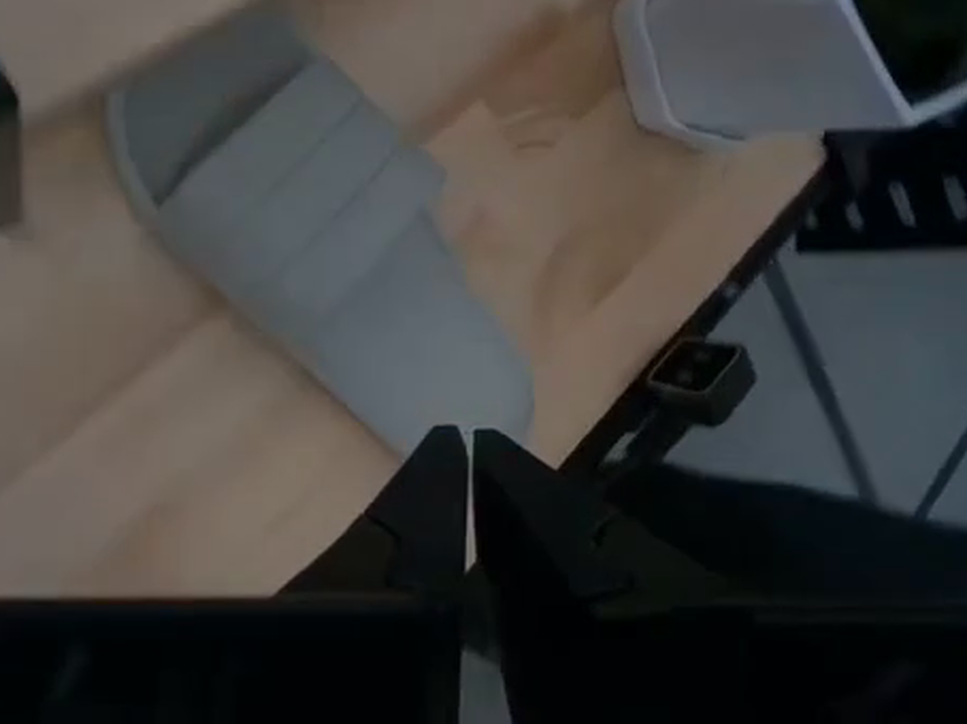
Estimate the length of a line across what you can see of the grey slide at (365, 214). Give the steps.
Physical size ≈ 10.3 cm
Opposite edges: (258, 325), (425, 154)
Size in pixels = √((425 − 258)² + (325 − 154)²) = 239 px
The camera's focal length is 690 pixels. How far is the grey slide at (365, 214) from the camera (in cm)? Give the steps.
Depth = focal length × physical size ÷ size in pixels = 690 × 10.3 ÷ 239 = 29.7 cm
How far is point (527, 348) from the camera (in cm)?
39.1
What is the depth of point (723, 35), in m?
0.341
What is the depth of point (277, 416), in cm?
32.4
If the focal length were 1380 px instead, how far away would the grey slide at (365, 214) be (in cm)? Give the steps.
Depth = focal length × physical size ÷ size in pixels = 1380 × 10.3 ÷ 239 = 59.5 cm
